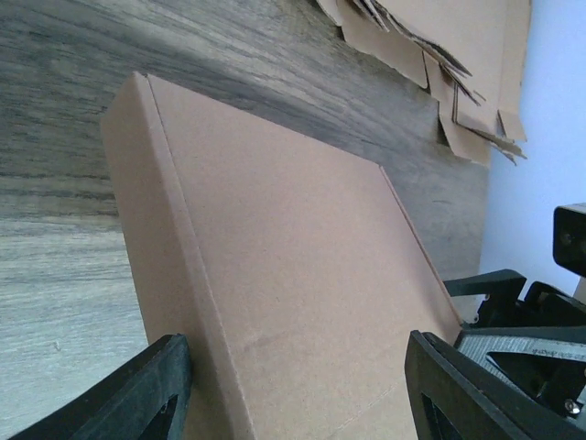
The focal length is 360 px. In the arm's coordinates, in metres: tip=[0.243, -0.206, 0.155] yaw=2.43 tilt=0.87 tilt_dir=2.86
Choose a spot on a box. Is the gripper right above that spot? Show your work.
Box: at (276, 251)
Going straight down, the gripper lands at: (258, 336)
Gap right in the image ≈ 0.024 m
Gap up in the image ≈ 0.019 m
Image right, in the arm's axes = (cos(yaw), sin(yaw)) = (cos(2.43), sin(2.43)) = (-0.757, 0.653)
Image up, in the arm's axes = (-sin(yaw), cos(yaw)) = (-0.653, -0.757)
Move = gap right × image right + gap up × image up = 0.024 × (-0.757, 0.653) + 0.019 × (-0.653, -0.757) = (-0.031, 0.001) m
New position = tip + move = (0.243, -0.206) + (-0.031, 0.001) = (0.212, -0.205) m
Distance to move = √((-0.031)² + 0.001²) = 0.031 m
Lined up (within 0.02 m)? 0.031 ≥ 0.02, so no
